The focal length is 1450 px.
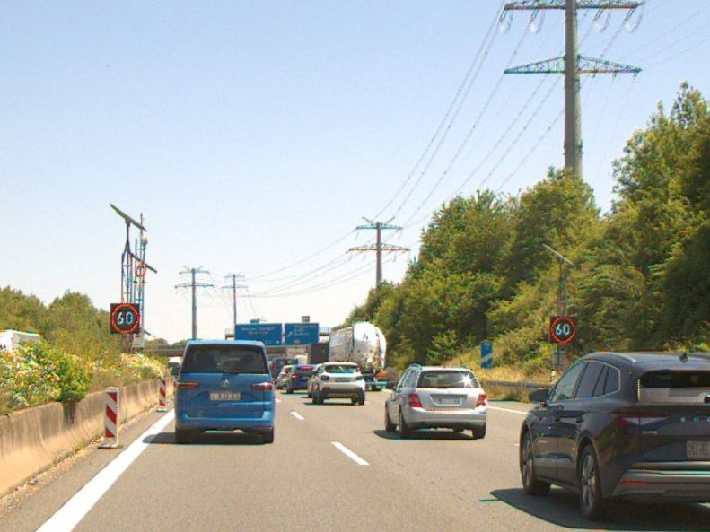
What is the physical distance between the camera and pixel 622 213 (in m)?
74.8

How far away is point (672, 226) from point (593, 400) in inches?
2060

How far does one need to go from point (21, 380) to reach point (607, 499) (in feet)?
32.2

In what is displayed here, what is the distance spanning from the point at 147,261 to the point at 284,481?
43.4 m

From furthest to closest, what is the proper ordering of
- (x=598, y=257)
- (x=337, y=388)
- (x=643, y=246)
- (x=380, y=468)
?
(x=598, y=257)
(x=643, y=246)
(x=337, y=388)
(x=380, y=468)

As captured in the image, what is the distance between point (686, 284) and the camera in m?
58.1

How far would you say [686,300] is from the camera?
5759cm

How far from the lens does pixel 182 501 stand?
50.6 feet

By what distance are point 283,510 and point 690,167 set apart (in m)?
59.1

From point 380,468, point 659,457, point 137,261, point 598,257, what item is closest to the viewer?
point 659,457

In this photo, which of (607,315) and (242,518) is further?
(607,315)

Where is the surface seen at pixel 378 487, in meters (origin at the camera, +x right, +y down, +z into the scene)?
(0.29, 2.55, 17.43)

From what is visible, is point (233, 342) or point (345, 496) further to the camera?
point (233, 342)

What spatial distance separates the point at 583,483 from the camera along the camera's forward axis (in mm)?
14797

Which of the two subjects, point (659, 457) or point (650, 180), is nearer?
point (659, 457)

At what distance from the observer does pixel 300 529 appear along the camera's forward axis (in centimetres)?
1302

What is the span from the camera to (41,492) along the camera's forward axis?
16.1 metres

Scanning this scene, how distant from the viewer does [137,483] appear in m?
17.6

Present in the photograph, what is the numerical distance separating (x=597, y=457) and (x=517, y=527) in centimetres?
132

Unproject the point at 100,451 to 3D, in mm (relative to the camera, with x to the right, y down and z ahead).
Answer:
(-4210, 2920, 23608)

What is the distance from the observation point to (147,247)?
199 ft

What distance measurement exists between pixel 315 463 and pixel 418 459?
1.85 meters

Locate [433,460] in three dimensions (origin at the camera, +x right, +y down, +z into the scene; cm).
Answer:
(120, 286, 2232)
